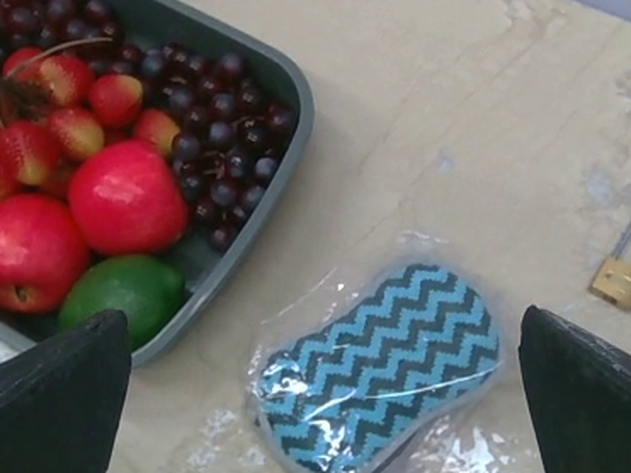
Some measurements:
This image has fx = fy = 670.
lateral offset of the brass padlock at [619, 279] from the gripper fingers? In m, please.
It comes to 0.191 m to the right.
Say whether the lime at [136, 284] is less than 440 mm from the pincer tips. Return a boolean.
true
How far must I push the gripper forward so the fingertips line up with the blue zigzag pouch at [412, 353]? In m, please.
About 0.116 m.
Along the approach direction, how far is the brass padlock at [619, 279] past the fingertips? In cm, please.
Roughly 17.9 cm ahead of the tips.
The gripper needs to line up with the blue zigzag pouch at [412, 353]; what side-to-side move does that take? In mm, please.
48 mm to the right, more or less.
